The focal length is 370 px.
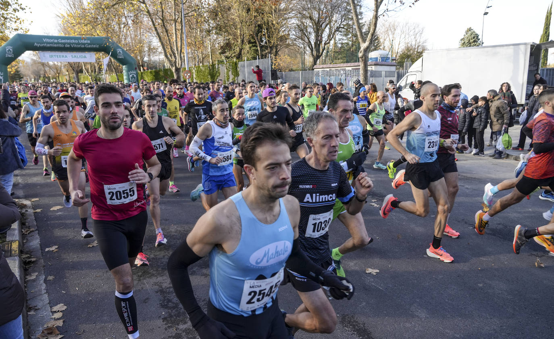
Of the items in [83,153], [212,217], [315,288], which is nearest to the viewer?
[212,217]

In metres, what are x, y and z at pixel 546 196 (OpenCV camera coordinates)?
(5.13, 0.52, 7.11)

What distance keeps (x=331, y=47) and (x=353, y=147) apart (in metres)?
61.0

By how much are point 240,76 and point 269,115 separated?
1175 inches

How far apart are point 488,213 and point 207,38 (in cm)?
4568

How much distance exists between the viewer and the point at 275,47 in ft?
130

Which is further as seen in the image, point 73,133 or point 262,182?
point 73,133

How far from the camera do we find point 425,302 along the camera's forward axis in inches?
152

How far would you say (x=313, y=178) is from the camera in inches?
121

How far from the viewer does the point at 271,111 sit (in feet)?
23.8

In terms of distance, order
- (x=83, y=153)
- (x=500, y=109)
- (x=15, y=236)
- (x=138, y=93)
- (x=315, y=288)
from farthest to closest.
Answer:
(x=138, y=93)
(x=500, y=109)
(x=15, y=236)
(x=83, y=153)
(x=315, y=288)

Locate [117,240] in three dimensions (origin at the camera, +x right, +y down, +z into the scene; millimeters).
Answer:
(-1388, 614, 3246)

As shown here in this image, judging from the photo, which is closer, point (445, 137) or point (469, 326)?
point (469, 326)

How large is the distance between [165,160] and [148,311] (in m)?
3.13

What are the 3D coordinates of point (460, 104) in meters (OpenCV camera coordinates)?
(6.18, -2.18, 12.58)

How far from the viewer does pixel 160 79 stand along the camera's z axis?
166ft

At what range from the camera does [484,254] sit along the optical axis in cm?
495

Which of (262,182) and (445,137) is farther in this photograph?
(445,137)

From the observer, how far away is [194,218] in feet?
21.5

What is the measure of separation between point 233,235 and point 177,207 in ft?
18.2

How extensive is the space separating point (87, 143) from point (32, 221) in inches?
166

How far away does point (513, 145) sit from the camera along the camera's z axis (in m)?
12.2

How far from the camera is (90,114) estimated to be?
10859 mm
